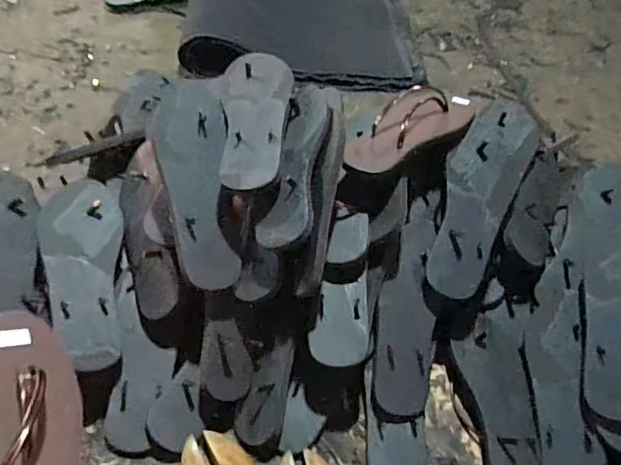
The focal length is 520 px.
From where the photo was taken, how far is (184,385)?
649 mm

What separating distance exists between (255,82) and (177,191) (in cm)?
18.6

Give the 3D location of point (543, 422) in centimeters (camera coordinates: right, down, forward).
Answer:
(29.4, 24.0, 65.5)

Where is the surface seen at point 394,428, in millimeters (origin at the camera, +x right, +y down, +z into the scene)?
(105, 244, 648)

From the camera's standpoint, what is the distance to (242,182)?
59.5 centimetres

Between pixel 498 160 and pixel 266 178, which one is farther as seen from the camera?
pixel 498 160

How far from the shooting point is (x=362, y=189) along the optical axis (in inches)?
26.56

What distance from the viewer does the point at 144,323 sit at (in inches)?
26.39

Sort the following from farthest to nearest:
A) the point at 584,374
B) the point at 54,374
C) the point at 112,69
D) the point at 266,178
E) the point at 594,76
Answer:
the point at 594,76 → the point at 112,69 → the point at 584,374 → the point at 266,178 → the point at 54,374

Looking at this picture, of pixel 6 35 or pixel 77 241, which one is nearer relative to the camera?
pixel 77 241

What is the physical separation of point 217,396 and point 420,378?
0.256 metres

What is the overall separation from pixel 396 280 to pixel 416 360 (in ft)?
0.344

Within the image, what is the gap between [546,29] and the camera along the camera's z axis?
1419 mm

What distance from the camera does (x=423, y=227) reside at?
70.3 centimetres

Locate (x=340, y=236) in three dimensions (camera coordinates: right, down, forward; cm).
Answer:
(3.7, 0.5, 66.0)

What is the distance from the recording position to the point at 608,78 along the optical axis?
1348 mm

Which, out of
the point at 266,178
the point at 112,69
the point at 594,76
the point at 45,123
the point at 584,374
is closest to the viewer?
the point at 266,178

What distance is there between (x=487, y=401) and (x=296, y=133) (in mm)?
416

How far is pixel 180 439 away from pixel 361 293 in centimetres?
27.9

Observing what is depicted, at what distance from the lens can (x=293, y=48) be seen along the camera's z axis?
1.214 metres

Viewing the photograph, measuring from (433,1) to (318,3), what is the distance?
395 mm

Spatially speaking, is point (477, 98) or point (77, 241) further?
point (477, 98)

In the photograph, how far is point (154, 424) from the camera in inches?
24.81
